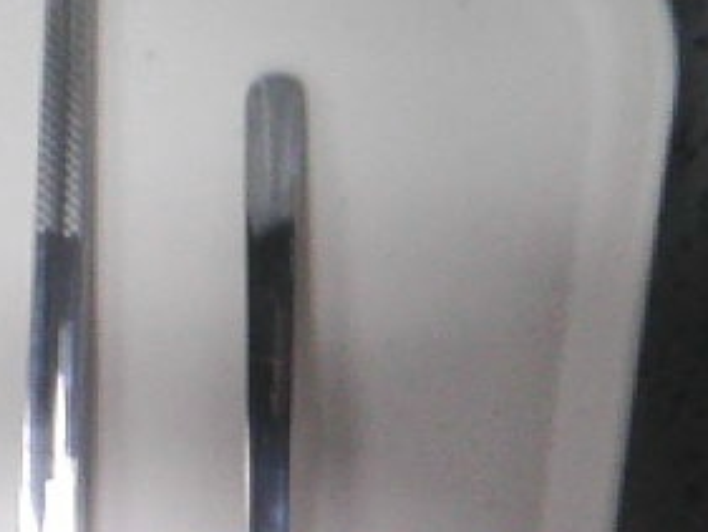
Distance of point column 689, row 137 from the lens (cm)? Approx. 20.7 cm.
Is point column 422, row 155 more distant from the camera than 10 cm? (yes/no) Yes.
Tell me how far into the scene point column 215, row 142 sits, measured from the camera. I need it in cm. Approx. 20.0 cm.
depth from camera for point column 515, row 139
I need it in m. Approx. 0.202 m.
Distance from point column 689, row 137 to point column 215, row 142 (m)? Approx. 0.075 m.
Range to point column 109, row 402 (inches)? Approx. 7.9 in.
